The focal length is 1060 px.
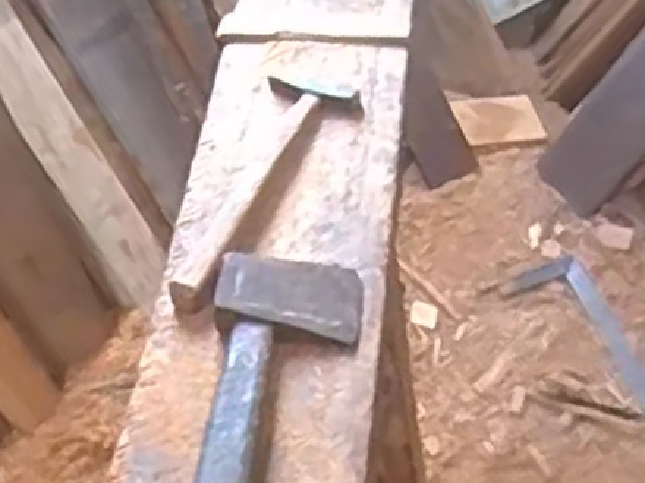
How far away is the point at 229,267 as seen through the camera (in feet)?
2.720

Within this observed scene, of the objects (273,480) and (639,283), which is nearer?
(273,480)

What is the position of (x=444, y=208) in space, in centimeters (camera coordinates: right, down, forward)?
(18.6, -5.0, 161.2)

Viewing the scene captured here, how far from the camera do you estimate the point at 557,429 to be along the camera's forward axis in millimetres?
1409

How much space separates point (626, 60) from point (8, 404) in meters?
0.954

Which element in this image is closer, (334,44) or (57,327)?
(334,44)

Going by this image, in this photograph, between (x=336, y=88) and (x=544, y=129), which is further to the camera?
(x=544, y=129)

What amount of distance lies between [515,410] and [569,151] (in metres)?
0.413

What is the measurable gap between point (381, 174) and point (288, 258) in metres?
0.125

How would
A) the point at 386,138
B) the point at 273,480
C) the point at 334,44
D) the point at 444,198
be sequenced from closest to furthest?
the point at 273,480 → the point at 386,138 → the point at 334,44 → the point at 444,198

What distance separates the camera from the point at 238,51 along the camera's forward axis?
106.8 cm

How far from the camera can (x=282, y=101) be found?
3.292 ft

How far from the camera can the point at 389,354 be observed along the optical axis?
1012 millimetres

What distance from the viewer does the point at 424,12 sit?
64.27 inches

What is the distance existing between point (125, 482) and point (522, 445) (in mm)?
756

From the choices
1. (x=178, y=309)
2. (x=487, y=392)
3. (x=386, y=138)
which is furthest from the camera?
(x=487, y=392)

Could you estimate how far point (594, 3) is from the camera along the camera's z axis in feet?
5.751

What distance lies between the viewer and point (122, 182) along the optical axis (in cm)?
143.2

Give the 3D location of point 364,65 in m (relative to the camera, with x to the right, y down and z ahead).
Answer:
(0.041, -0.173, 1.040)

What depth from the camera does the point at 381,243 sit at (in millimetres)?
892

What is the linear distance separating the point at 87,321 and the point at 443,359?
484 mm

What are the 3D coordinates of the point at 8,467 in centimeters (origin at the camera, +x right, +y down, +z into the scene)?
(-35.7, 25.7, 122.7)

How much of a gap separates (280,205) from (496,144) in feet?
2.700
